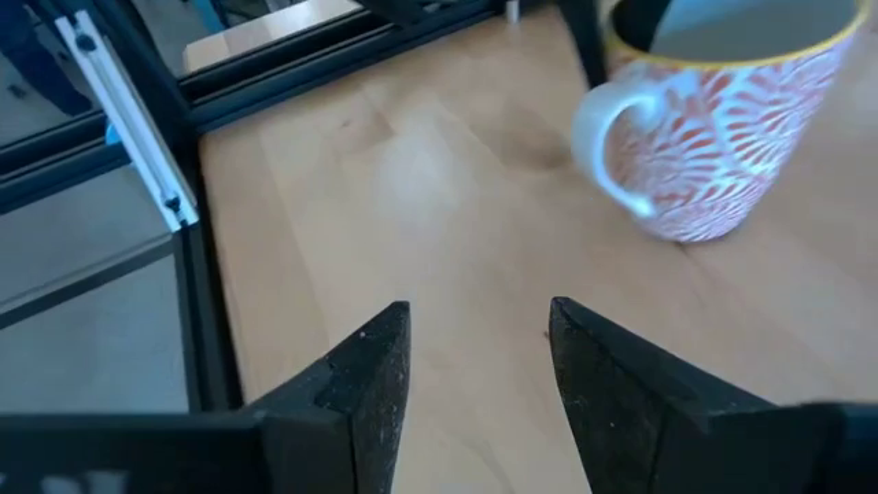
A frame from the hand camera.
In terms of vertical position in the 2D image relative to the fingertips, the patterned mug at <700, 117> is further up.
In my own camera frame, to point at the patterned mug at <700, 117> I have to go up.
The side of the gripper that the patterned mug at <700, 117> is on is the right.
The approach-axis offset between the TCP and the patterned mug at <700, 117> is 0.08 m.
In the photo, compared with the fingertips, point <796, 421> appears lower.
